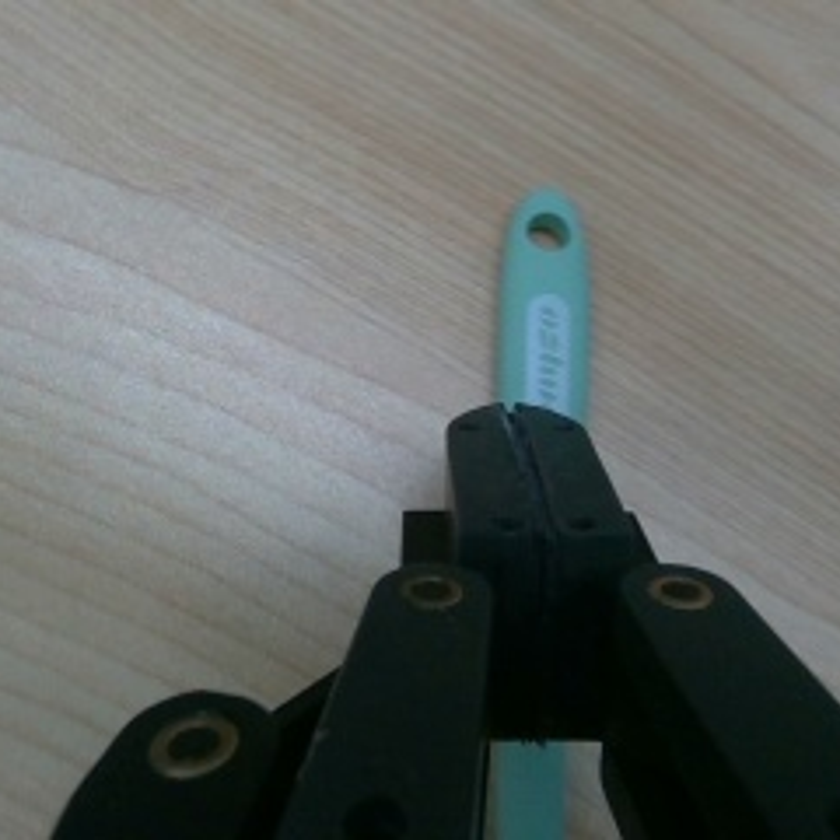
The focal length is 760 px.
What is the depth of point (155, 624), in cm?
11.6
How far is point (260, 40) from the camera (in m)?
0.141
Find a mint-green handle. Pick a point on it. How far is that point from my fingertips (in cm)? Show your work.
Where the fingertips would meet: pixel (503, 463), depth ≈ 11.2 cm
Mint-green handle: pixel (544, 260), depth ≈ 12.9 cm
Ahead = object depth - fingertip depth = 12.9 - 11.2 = 1.7 cm
Right of the fingertips ≈ 0.8 cm
Down from the fingertips ≈ -3.3 cm
Total distance = √(ahead² + right² + down²) = √(1.7² + 0.8² + (-3.3)²) = 3.8 cm
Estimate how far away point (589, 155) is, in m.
0.141
